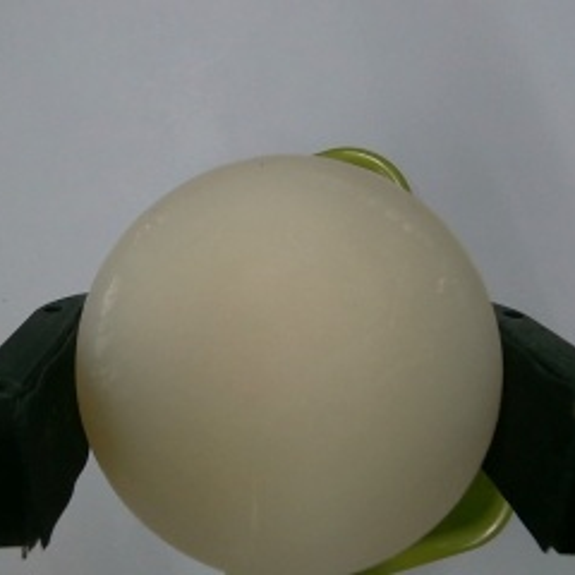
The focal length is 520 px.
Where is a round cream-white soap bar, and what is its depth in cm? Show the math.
Location: (291, 353)
Edges: (77, 365), (499, 365)
Span in pixels = 499 - 77 = 422 px
Physical span ≈ 6.4 cm
Depth = focal length × physical span / span in pixels = 520 × 6.4 / 422 = 7.9 cm
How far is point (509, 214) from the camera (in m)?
0.198
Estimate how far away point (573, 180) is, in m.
0.199
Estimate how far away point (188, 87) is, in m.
0.217
